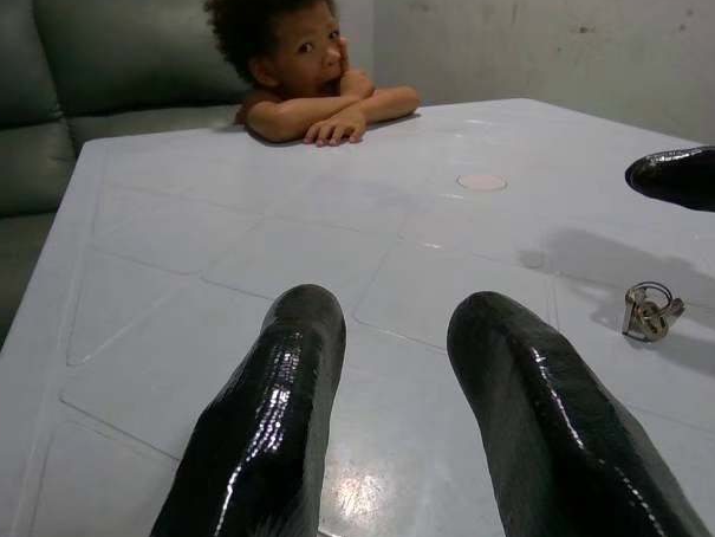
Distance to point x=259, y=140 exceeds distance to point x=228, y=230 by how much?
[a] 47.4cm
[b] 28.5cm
[b] 28.5cm
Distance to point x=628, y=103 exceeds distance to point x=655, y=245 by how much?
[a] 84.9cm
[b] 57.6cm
[b] 57.6cm
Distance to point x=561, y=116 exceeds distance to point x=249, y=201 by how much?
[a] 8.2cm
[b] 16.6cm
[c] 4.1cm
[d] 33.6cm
[d] 33.6cm
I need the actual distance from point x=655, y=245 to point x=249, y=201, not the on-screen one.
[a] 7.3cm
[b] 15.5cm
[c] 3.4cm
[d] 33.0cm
[d] 33.0cm
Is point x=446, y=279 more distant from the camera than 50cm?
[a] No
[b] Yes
[a] No
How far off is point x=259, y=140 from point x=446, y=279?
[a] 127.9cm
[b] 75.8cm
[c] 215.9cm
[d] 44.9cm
[d] 44.9cm
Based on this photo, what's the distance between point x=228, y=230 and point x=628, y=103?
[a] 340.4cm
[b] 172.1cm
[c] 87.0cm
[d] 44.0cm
[c] 87.0cm
